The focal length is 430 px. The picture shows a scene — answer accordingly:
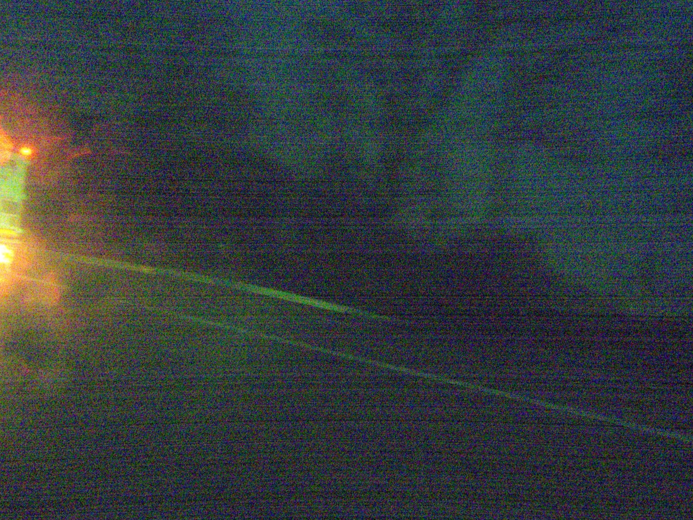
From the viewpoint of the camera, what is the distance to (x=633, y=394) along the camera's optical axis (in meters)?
7.30

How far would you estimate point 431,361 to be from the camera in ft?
27.0

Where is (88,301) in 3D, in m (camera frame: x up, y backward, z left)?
(-0.98, -10.44, 6.26)

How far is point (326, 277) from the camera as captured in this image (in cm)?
2557

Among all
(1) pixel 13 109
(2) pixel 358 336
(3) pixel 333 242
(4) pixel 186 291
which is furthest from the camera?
(3) pixel 333 242

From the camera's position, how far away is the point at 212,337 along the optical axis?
791cm

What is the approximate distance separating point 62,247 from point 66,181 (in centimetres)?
206

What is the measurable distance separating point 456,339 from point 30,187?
16946 mm

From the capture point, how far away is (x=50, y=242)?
45.2 ft

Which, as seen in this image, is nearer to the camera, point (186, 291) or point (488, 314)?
point (186, 291)

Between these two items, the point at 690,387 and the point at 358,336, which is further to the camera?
the point at 690,387

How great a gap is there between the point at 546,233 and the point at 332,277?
38.8 feet

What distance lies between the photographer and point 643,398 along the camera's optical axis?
7209 mm

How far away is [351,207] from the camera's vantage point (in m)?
24.6

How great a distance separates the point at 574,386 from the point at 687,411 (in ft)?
5.48

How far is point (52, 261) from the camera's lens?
542 inches

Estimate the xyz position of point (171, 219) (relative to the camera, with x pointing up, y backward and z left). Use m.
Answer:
(4.46, -49.25, 19.96)

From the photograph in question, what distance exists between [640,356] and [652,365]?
1796 mm

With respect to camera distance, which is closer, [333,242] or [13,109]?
[13,109]

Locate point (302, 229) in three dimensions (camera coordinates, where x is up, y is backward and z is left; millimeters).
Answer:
(1722, -24752, 2487)

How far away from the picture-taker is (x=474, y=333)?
1963 cm

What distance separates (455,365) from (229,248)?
3747cm

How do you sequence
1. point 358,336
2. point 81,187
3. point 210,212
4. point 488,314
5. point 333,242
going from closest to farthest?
point 358,336 < point 81,187 < point 488,314 < point 333,242 < point 210,212
